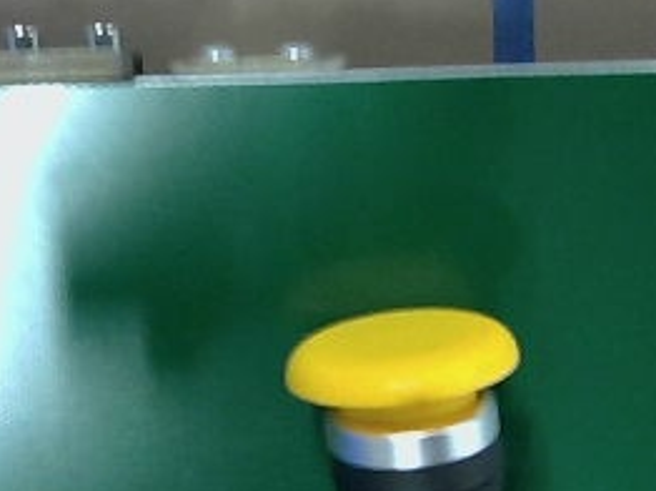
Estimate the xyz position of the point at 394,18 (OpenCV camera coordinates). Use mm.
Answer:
(16, -55, 277)

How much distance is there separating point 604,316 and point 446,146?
44mm

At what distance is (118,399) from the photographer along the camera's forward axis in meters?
0.217

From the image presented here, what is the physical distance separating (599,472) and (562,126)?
66mm

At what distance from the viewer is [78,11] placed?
0.271 meters

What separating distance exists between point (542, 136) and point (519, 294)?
30mm

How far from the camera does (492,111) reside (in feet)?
0.697

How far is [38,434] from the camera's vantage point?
217mm

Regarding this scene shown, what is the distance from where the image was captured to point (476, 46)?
0.917 ft

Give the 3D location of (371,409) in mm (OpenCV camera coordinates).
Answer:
(8, 29, 211)

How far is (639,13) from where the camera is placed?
28.1cm

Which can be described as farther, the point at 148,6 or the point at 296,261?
the point at 148,6

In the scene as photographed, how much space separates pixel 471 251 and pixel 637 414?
4.5cm

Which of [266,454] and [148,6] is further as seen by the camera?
[148,6]

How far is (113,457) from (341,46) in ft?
0.373

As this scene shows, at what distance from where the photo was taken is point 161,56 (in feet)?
0.901

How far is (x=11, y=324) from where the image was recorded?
0.699 feet

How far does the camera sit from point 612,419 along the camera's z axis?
0.738ft

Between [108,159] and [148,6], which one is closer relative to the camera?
[108,159]

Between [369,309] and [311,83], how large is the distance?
4.3 centimetres

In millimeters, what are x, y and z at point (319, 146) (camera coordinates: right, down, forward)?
(-2, -18, 211)
